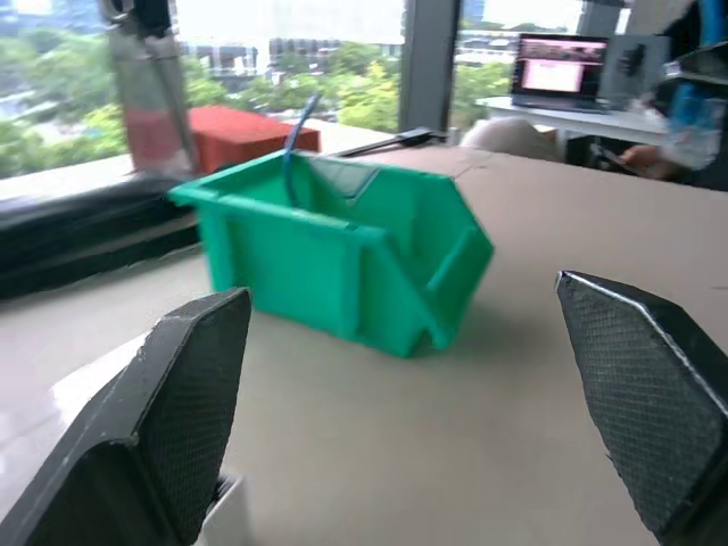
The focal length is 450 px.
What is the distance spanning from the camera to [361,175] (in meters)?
0.34

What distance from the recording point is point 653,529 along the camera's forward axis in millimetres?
68

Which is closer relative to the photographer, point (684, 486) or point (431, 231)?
point (684, 486)

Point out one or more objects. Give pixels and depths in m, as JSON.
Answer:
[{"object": "bin", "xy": [340, 249], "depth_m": 0.241}]

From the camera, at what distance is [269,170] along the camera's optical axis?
365mm

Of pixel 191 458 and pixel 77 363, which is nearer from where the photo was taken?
pixel 191 458

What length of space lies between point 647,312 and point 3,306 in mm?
375

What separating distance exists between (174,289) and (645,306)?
1.042 feet

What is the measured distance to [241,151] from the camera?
517 mm

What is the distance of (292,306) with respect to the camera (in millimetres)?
285

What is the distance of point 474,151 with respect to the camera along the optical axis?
0.79 m

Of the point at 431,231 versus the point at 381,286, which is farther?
the point at 431,231

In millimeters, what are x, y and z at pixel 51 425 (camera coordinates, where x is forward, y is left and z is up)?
(210, 149, -73)

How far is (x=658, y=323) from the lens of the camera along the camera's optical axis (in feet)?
0.23

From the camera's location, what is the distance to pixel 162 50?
1.542 feet

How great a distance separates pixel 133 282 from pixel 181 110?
251 mm

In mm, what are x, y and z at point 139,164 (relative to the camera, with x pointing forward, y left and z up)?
(500, 255, 124)

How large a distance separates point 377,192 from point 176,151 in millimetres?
287
